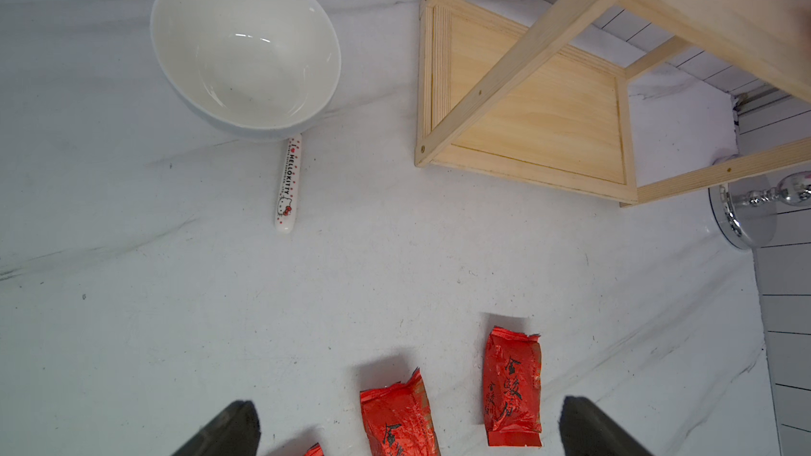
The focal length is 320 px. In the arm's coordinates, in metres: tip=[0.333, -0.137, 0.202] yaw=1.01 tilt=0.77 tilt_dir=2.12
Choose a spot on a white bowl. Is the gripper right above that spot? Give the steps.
White bowl: at (245, 46)
Going straight down, the gripper lands at: (309, 339)
Gap right in the picture ~ -0.066 m
Gap up in the picture ~ 0.222 m
Picture right, in the arm's axes = (cos(yaw), sin(yaw)) = (cos(1.01), sin(1.01)) = (0.532, 0.847)
Picture up, in the arm's axes = (-sin(yaw), cos(yaw)) = (-0.847, 0.532)
Move = gap right * picture right + gap up * picture up = -0.066 * (0.532, 0.847) + 0.222 * (-0.847, 0.532) = (-0.223, 0.062) m
Goal = tip + move = (0.333, -0.137) + (-0.223, 0.062) = (0.110, -0.075) m
Length of the move = sqrt((-0.223)**2 + 0.062**2) = 0.231 m
Lined up (within 0.02 m)? 0.231 >= 0.02, so no
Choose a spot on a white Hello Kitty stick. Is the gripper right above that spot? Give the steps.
White Hello Kitty stick: at (288, 184)
Going straight down, the gripper lands at: (309, 339)
Gap right in the picture ~ -0.025 m
Gap up in the picture ~ 0.118 m
Picture right, in the arm's axes = (cos(yaw), sin(yaw)) = (cos(1.01), sin(1.01)) = (0.532, 0.847)
Picture up, in the arm's axes = (-sin(yaw), cos(yaw)) = (-0.847, 0.532)
Move = gap right * picture right + gap up * picture up = -0.025 * (0.532, 0.847) + 0.118 * (-0.847, 0.532) = (-0.113, 0.042) m
Goal = tip + move = (0.333, -0.137) + (-0.113, 0.042) = (0.220, -0.095) m
Length of the move = sqrt((-0.113)**2 + 0.042**2) = 0.121 m
Lined up (within 0.02 m)? 0.121 >= 0.02, so no
